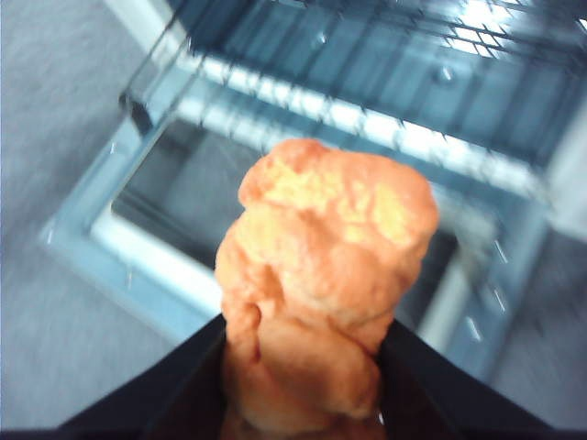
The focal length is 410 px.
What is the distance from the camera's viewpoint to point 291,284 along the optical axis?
90 millimetres

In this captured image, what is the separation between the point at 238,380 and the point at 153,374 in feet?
0.058

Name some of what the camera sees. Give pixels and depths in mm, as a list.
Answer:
- bread (326, 276): 88 mm
- open door (138, 266): 314 mm

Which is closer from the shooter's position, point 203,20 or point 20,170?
point 203,20

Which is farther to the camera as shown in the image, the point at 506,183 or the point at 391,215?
the point at 506,183

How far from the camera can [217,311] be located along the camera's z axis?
286mm

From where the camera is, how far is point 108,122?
1.234 ft

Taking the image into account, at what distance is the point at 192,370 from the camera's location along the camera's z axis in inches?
3.32

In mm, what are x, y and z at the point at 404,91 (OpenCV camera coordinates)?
(74, -92, 298)

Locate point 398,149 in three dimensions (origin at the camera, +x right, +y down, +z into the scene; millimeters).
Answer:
(62, -44, 261)

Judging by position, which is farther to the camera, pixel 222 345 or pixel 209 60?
pixel 209 60

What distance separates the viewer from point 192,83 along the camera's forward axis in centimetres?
33.6

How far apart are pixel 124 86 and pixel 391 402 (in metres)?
0.384

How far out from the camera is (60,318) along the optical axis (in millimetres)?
315

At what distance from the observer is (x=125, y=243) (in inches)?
12.80

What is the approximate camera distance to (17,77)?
42.9 cm

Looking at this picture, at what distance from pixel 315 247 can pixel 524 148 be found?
0.229 metres

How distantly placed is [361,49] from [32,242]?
310mm
